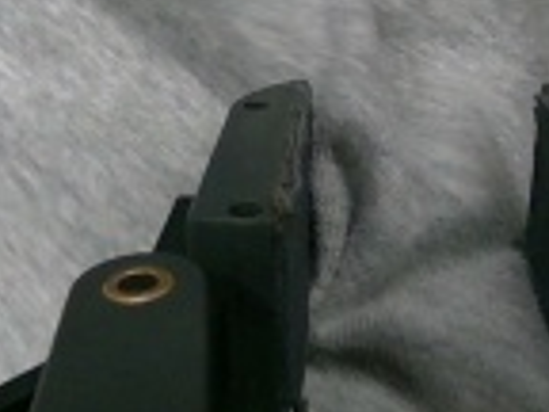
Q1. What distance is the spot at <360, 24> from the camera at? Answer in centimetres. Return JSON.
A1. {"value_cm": 11}

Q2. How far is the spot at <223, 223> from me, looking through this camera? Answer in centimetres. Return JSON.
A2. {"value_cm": 7}

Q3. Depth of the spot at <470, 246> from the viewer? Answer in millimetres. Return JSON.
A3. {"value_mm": 95}

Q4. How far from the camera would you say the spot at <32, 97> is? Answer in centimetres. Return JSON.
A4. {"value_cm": 10}

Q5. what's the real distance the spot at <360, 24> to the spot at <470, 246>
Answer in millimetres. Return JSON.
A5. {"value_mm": 34}

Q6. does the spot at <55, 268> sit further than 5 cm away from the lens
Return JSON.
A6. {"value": true}

